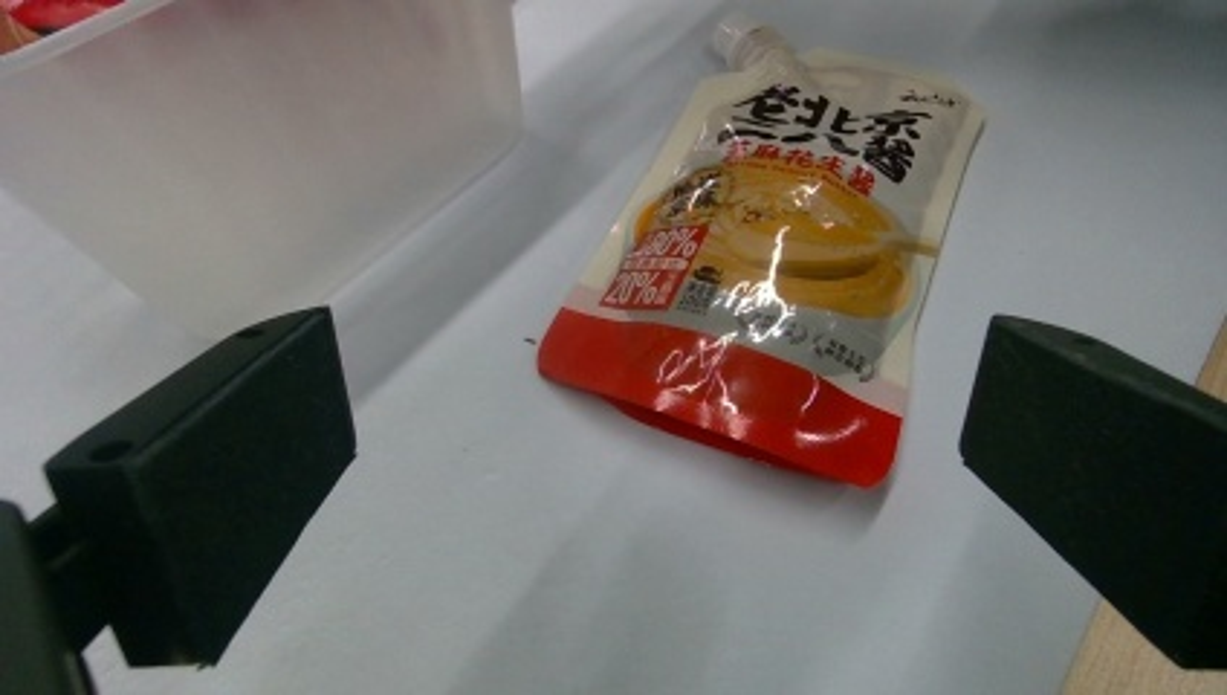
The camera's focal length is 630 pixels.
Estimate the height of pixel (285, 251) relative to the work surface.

2.7 cm.

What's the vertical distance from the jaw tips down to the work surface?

5.1 cm.

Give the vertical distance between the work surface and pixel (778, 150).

1.9 cm.

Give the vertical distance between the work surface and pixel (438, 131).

2.8 cm.

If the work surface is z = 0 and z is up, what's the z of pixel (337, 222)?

2.4 cm.

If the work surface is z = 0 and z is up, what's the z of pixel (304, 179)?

4.2 cm.

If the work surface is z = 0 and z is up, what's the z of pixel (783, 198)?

2.1 cm.

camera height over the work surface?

14.6 cm.

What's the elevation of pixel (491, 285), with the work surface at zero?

0.0 cm.

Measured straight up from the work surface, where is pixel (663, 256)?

1.5 cm.

